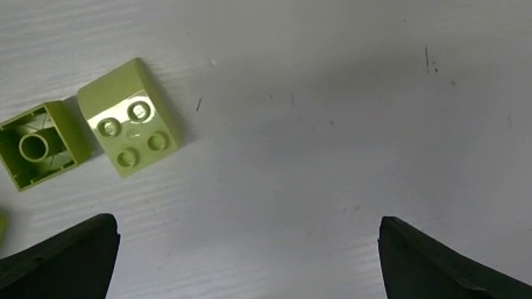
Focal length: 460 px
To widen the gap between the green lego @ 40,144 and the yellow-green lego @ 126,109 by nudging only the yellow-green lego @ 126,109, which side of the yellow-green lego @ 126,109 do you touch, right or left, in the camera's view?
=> Left.
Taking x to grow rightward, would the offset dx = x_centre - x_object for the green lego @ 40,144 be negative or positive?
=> Positive.
